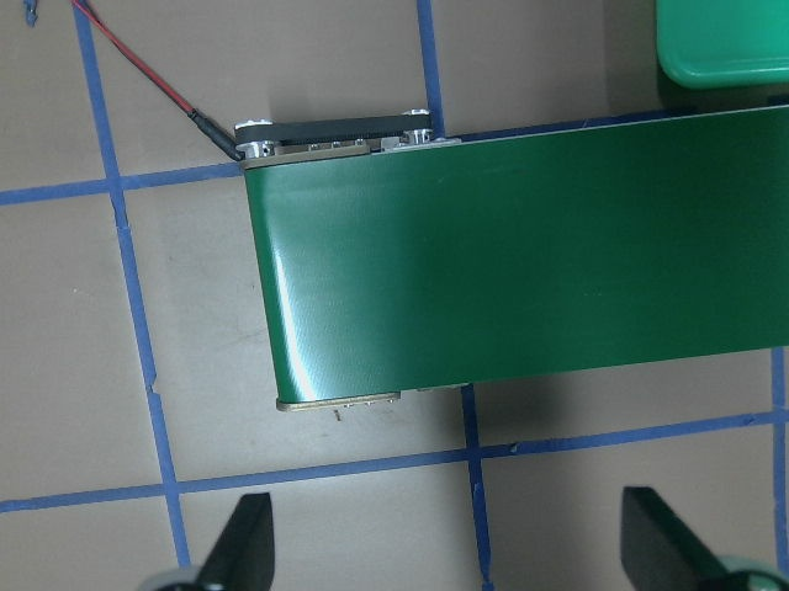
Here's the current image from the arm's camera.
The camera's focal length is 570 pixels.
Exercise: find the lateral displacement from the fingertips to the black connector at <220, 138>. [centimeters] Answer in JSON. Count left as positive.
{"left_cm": 14.1}
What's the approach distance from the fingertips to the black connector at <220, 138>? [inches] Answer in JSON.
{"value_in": 10.4}
